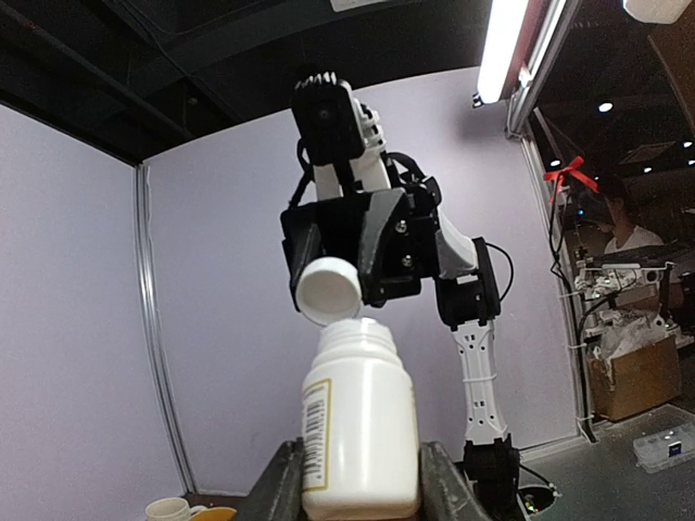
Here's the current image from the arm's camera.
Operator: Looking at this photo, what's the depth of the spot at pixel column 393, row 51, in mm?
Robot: 2402
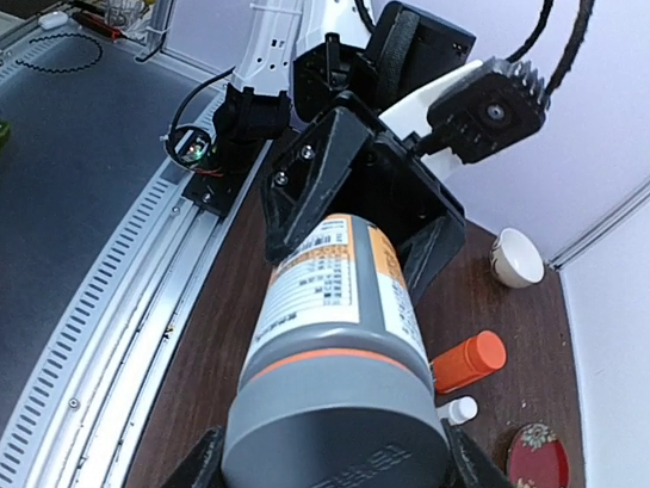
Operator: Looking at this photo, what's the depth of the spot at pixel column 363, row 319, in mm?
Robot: 93
